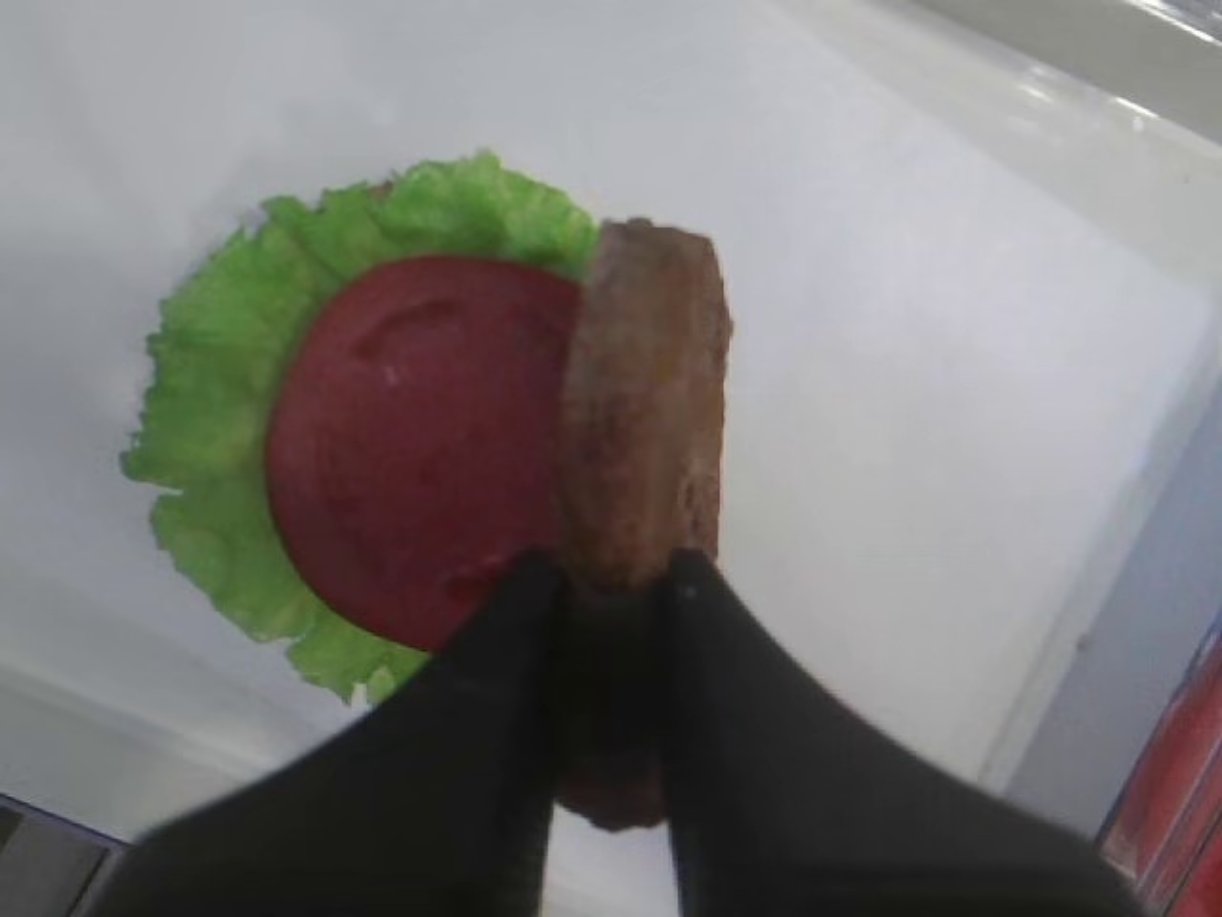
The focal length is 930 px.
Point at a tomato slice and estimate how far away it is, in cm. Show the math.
Position in the image: (409, 453)
Edge pixels: (396, 640), (433, 256)
Span in pixels = √((433 − 396)² + (640 − 256)²) = 386 px
Actual span ≈ 8.1 cm
Depth = focal length × actual span / span in pixels = 930 × 8.1 / 386 = 19.5 cm
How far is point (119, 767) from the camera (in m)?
0.230
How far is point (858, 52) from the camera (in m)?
0.212
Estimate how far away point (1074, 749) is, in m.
0.225
